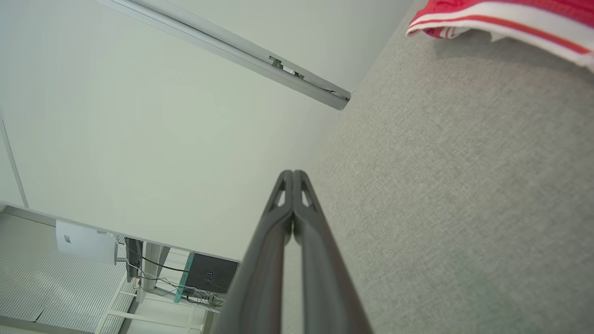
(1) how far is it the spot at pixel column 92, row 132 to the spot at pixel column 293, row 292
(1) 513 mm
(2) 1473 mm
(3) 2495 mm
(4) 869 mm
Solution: 4
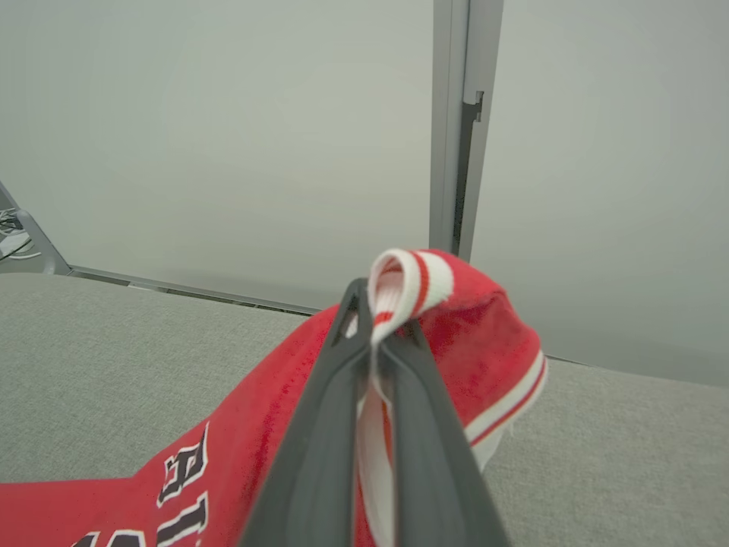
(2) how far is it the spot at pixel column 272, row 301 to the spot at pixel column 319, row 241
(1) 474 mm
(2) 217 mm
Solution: 2
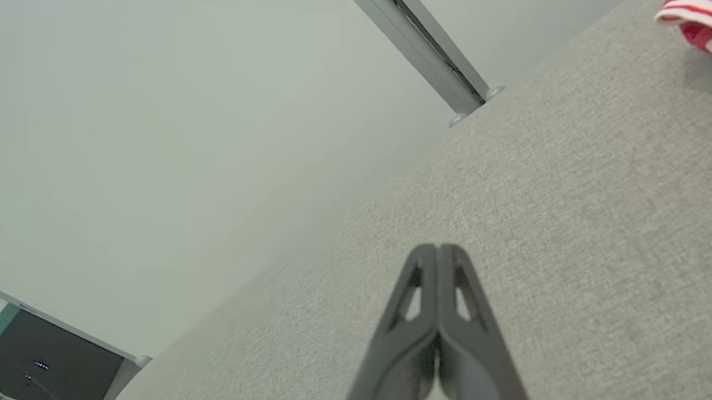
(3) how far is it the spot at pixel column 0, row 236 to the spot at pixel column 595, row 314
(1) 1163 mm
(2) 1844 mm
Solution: 1
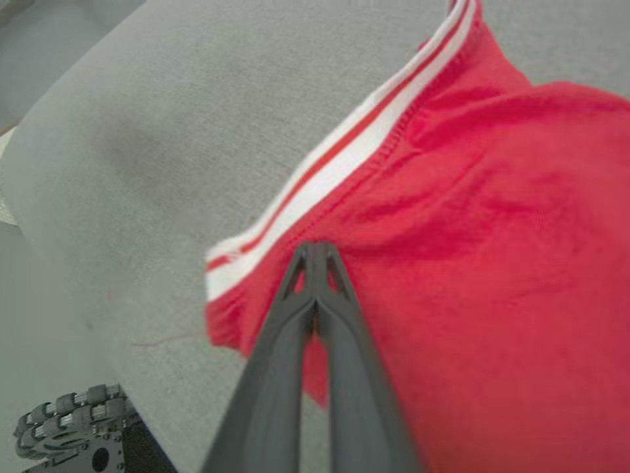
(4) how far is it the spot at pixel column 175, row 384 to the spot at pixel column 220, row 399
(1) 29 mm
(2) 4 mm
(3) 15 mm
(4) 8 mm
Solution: 1
